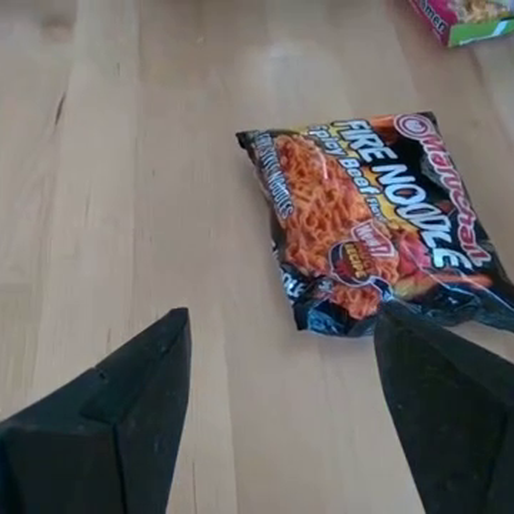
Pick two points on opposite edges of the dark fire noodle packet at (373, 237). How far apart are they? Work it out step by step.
Actual span ≈ 9.7 cm
Edge pixels: (280, 267), (472, 207)
Span in the image = √((472 - 280)² + (267 - 207)²) = 201 px
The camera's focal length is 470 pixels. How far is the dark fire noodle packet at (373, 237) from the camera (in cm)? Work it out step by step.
Distance from the camera = focal length · actual span / span in the image = 470 · 9.7 / 201 = 22.7 cm
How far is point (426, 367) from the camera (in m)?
0.081
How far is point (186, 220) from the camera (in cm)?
25.9
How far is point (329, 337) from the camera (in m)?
0.228
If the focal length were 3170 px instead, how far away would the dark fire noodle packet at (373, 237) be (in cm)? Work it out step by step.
Distance from the camera = focal length · actual span / span in the image = 3170 · 9.7 / 201 = 153.0 cm
